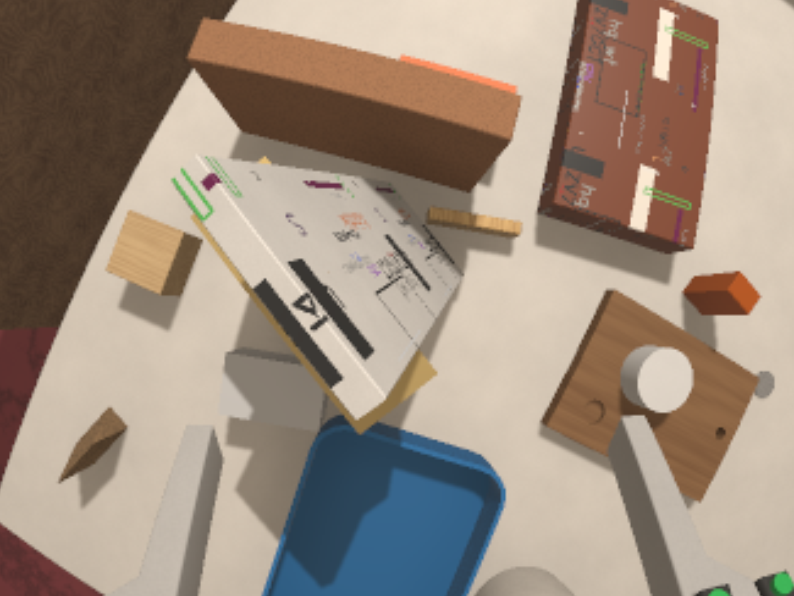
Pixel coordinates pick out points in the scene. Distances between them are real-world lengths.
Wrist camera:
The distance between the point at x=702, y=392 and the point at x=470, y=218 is 22 cm.
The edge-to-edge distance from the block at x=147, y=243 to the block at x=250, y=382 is 6 cm.
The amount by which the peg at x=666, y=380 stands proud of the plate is 3 cm.
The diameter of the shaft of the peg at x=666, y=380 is 4 cm.
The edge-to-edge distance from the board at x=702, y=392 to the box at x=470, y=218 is 8 cm.
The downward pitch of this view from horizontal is 88°.
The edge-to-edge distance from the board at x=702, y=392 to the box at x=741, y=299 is 2 cm.
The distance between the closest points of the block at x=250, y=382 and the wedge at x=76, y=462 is 9 cm.
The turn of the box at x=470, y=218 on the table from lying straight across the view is 9°.
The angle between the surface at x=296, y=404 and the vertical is 90°.
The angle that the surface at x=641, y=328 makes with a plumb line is 90°.
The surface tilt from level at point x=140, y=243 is 0°.
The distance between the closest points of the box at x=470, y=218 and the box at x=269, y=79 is 2 cm.
